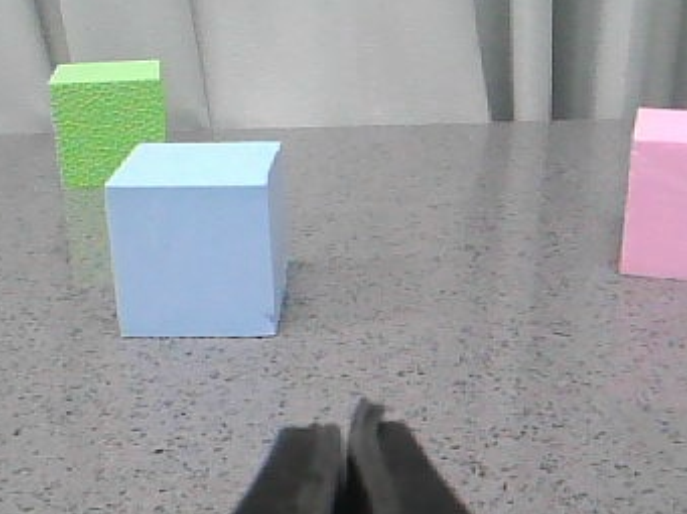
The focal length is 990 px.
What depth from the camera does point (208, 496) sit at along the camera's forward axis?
0.917ft

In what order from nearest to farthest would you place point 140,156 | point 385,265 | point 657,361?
point 657,361, point 140,156, point 385,265

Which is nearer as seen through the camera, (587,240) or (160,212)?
(160,212)

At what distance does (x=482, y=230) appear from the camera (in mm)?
482

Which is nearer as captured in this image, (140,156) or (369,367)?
(369,367)

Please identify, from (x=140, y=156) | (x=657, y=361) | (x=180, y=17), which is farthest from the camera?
(x=180, y=17)

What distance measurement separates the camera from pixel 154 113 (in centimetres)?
55.6

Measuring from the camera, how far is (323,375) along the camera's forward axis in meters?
0.346

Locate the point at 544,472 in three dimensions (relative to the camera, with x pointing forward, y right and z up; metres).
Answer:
(0.287, 0.058, -0.063)

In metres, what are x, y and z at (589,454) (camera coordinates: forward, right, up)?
(0.294, 0.073, -0.059)

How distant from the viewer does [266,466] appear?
10.6 cm

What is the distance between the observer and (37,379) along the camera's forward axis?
348mm

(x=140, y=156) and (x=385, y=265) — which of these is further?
(x=385, y=265)

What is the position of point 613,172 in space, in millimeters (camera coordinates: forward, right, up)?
(570, 156, 49)

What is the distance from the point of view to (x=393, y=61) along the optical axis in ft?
2.232

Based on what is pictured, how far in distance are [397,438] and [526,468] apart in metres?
0.186

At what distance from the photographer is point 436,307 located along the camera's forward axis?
0.399m

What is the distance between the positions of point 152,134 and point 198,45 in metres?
0.142

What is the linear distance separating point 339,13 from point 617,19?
0.635ft

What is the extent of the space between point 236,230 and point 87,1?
0.352 meters

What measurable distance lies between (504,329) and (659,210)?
89 millimetres

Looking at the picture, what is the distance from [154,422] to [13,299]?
0.428 ft

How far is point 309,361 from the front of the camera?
35.6cm
